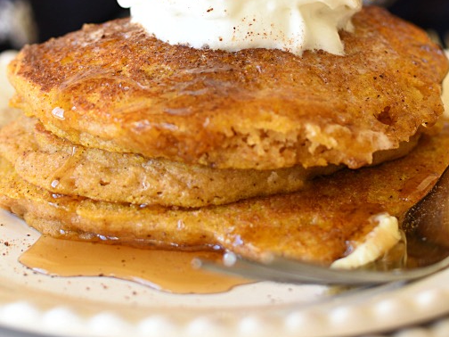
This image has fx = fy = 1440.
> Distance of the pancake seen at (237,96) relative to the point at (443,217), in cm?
5.3 centimetres
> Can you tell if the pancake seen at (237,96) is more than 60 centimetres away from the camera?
No
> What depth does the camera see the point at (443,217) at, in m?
0.321 metres
